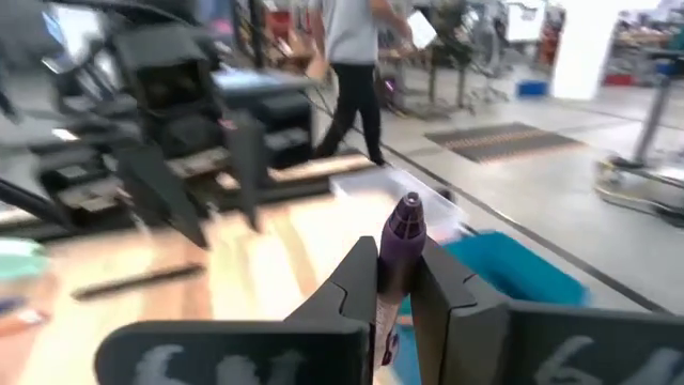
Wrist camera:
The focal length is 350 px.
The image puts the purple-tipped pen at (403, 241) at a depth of 9cm.
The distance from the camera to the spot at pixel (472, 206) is 252cm.
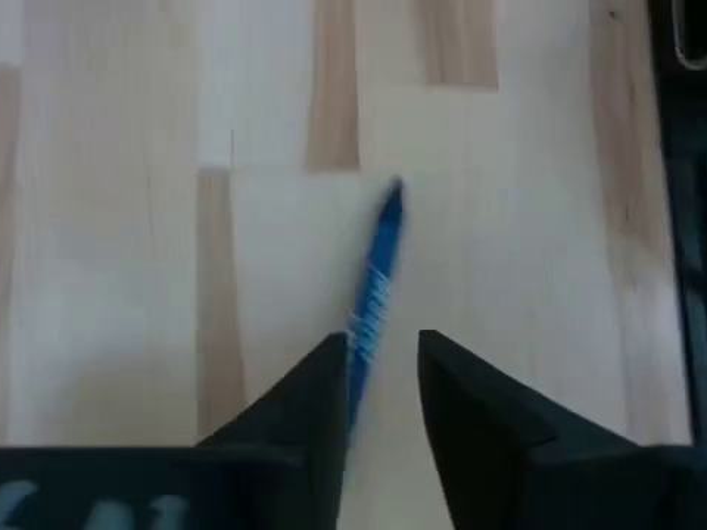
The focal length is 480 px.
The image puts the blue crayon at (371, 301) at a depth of 12cm.
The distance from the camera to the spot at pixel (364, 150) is 13cm.
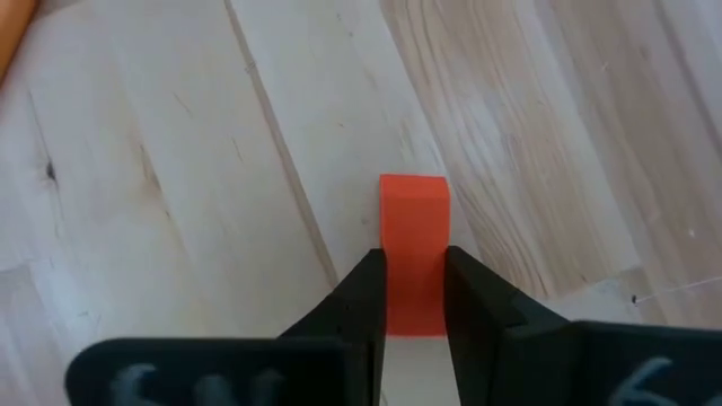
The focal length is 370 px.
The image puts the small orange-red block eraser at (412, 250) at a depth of 10cm.
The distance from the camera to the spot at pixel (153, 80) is 11cm.
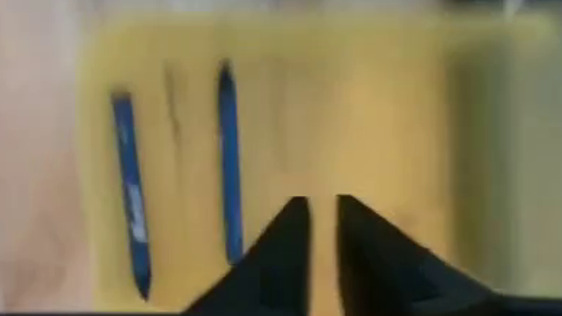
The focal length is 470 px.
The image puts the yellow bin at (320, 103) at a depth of 22cm.
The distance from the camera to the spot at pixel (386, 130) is 24cm.
